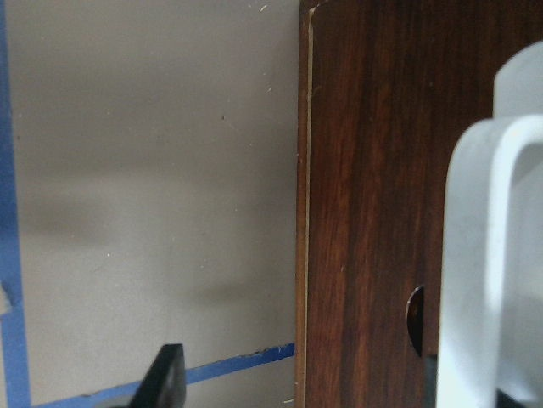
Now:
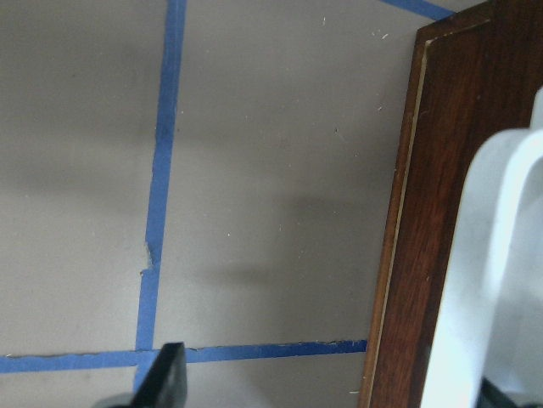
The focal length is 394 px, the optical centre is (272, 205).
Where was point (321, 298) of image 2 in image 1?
[235, 308]
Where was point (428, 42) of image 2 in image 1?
[311, 10]
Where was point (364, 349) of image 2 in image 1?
[292, 353]
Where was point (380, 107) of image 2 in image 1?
[271, 87]
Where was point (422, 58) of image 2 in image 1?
[307, 29]
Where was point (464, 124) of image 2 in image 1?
[356, 95]
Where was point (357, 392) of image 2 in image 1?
[292, 400]
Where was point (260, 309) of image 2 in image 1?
[164, 334]
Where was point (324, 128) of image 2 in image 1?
[209, 117]
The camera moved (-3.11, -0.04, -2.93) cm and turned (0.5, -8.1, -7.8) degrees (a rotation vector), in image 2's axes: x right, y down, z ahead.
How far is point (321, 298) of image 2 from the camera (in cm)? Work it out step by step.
Same point in image 1: (235, 308)
Lens distortion: small
Corrected for the turn = (235, 308) rotated by (-0.5, 8.1, 7.8) degrees = (277, 309)
Disparity in x = 277 - 321 = -44 px
Pixels from centre = 277 - 272 = 5 px
Depth = (focal length * move right - pixels from centre * move ahead) / disparity = (394 * (-3.11) - 5 * (-2.93)) / (-44) = (-1225.34 - (-14.65)) / (-44) = -1210.69 / (-44) = 27.5 cm
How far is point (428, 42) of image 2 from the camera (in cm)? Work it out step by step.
Same point in image 1: (311, 10)
Lens distortion: small
Corrected for the turn = (311, 10) rotated by (-0.5, 8.1, 7.8) degrees = (395, 20)
Disparity in x = 395 - 428 = -33 px
Pixels from centre = 395 - 272 = 123 px
Depth = (focal length * move right - pixels from centre * move ahead) / disparity = (394 * (-3.11) - 123 * (-2.93)) / (-33) = (-1225.34 - (-360.39)) / (-33) = -864.95 / (-33) = 26.2 cm
